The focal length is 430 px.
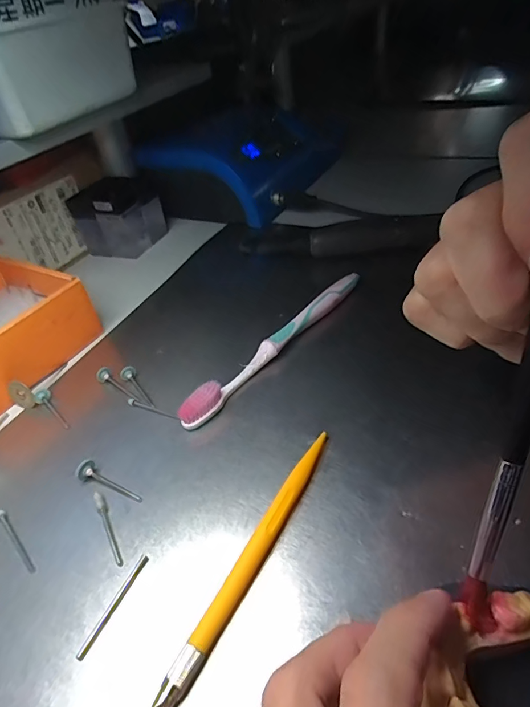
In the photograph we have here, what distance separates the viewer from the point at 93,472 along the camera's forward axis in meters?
0.24

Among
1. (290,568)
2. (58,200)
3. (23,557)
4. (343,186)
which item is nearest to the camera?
(290,568)

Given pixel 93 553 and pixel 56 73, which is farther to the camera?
pixel 56 73

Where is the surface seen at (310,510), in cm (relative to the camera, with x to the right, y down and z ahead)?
(2.2, 7.5, 20.7)

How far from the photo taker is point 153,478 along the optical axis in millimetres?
233

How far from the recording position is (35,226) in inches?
16.29

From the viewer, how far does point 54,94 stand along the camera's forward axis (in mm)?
317

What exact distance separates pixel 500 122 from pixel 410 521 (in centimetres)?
76.0

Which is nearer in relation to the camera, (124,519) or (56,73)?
(124,519)

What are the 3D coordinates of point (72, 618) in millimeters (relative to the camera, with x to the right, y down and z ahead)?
(-83, 114, 185)

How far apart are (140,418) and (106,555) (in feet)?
0.28

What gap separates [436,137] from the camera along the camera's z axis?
0.80m

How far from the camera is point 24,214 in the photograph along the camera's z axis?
0.40 metres

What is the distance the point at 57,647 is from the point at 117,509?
0.06 m

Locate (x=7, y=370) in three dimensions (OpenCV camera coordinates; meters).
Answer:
(-0.176, 0.011, 0.292)

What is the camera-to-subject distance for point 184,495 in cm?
22.3

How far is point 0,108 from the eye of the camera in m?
0.30

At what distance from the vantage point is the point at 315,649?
133 mm

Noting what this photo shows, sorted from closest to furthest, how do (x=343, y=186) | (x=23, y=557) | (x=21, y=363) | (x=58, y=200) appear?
(x=23, y=557) < (x=21, y=363) < (x=58, y=200) < (x=343, y=186)

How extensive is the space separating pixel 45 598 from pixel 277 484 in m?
0.12

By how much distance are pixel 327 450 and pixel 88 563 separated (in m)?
0.13

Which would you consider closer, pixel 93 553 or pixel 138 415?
pixel 93 553

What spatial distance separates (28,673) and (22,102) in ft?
1.09
